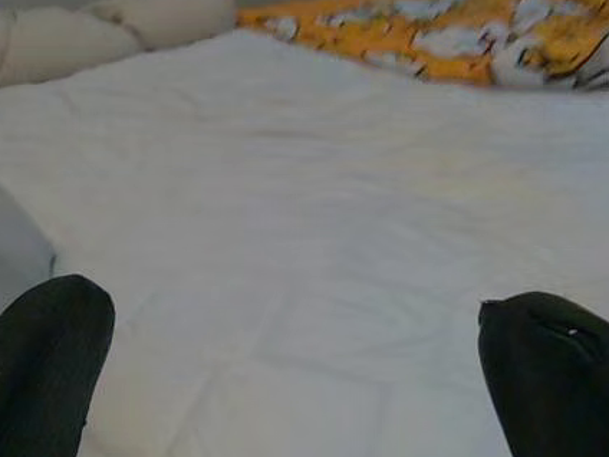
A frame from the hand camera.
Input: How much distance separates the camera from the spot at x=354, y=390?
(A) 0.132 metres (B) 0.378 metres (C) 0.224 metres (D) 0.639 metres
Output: B
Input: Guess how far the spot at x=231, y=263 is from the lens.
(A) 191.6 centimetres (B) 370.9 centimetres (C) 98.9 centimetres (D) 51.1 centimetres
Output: D
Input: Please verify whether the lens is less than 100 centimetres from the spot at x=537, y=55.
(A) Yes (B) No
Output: A
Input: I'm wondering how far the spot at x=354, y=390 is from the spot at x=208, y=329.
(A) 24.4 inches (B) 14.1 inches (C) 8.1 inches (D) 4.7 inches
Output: D
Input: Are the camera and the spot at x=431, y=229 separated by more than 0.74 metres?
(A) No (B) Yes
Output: A
